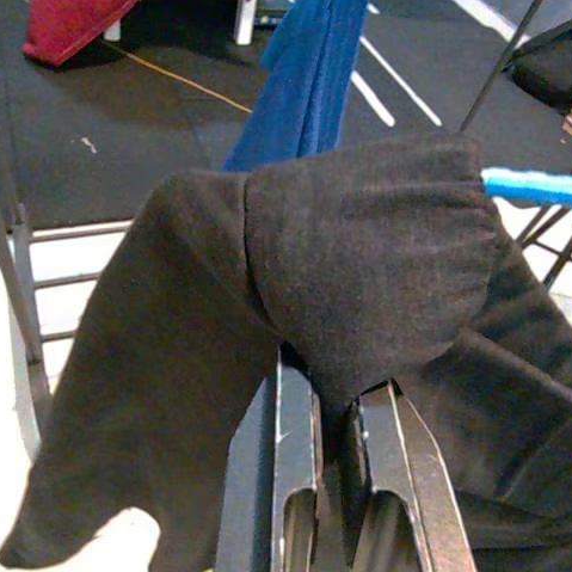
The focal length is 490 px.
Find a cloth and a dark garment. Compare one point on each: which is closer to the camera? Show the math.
Cloth: at (311, 55), depth ≈ 49.8 cm
Dark garment: at (369, 256), depth ≈ 8.6 cm
Depths: 8.6 < 49.8
Answer: dark garment
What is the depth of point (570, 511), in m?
0.12
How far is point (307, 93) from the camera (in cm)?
51.9
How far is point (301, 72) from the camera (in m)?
0.51
